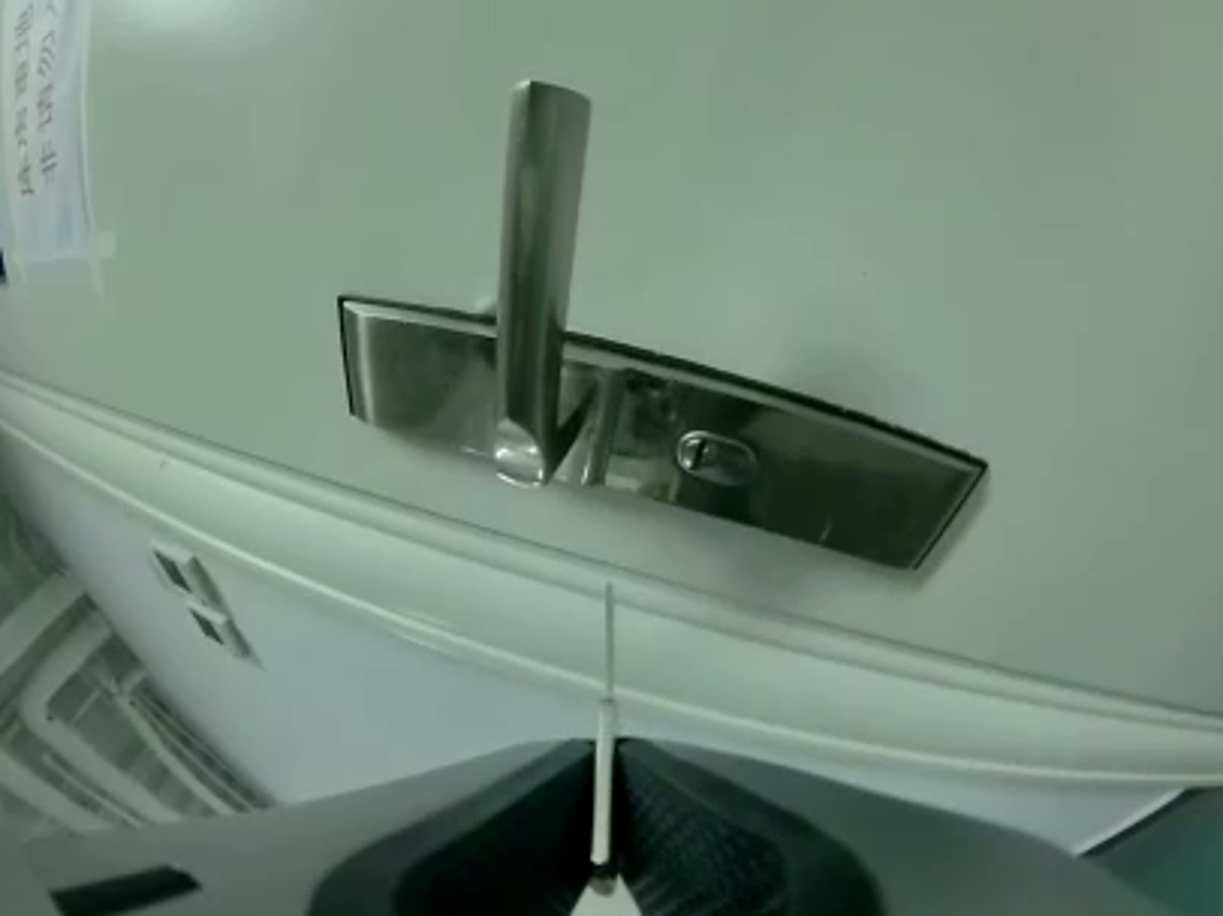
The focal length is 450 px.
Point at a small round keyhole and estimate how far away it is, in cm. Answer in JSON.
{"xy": [697, 456], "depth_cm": 19.7}
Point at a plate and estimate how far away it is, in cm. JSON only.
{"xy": [802, 462], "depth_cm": 18.8}
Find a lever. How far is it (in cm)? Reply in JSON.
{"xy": [537, 269], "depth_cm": 11.7}
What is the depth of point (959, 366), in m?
0.154
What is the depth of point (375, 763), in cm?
62.6
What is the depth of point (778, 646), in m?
0.269
